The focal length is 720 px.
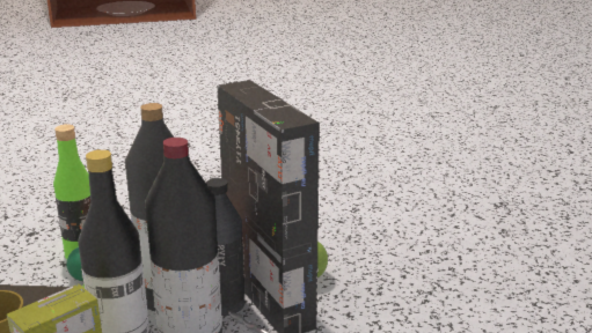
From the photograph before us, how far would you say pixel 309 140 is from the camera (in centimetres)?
90.7

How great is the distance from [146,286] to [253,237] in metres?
0.178

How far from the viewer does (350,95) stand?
199.1cm

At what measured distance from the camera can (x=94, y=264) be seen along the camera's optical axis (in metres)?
0.880

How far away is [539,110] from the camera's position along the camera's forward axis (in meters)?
1.876

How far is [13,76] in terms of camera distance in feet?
7.080

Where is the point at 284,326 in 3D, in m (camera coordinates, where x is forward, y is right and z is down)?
(1.003, -0.016, 0.224)

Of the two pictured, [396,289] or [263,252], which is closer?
[263,252]

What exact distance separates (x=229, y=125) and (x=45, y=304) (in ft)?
1.195

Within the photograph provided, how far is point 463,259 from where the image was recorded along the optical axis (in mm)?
1210

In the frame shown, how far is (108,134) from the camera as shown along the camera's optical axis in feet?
5.667

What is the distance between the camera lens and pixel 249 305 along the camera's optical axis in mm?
1089

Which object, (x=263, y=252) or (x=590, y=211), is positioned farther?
(x=590, y=211)

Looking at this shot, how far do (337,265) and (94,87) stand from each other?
45.47 inches

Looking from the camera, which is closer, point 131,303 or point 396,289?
point 131,303

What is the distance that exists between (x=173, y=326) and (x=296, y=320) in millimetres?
178

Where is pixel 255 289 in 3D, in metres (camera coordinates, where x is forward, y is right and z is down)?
(1.072, -0.061, 0.184)
